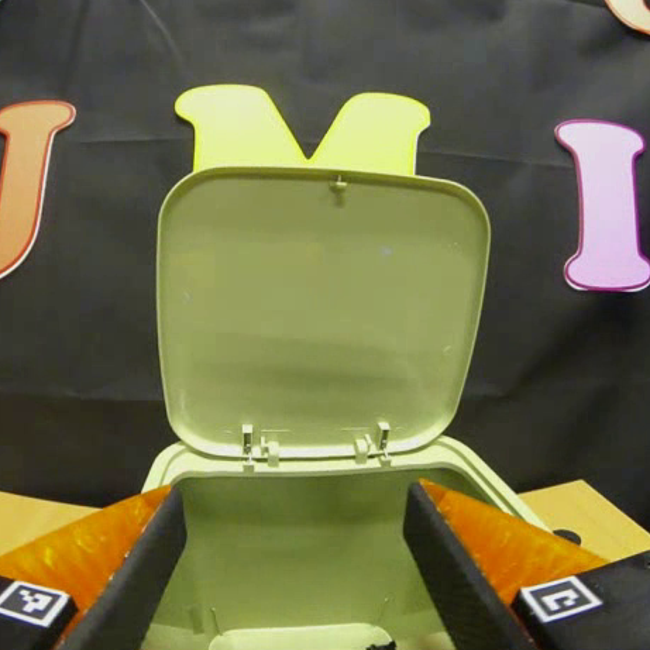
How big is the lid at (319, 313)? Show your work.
Actual size ≈ 17.2 cm
Edge pixels: (158, 313), (478, 313)
Size in the image = 478 - 158 = 320 px
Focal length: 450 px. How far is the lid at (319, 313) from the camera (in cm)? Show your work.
Depth = focal length × actual size / size in the image = 450 × 17.2 / 320 = 24.2 cm
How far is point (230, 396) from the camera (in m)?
0.241
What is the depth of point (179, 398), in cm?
23.8
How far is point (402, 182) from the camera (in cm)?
21.3
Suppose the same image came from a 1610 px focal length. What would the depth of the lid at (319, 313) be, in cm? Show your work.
Depth = focal length × actual size / size in the image = 1610 × 17.2 / 320 = 86.5 cm
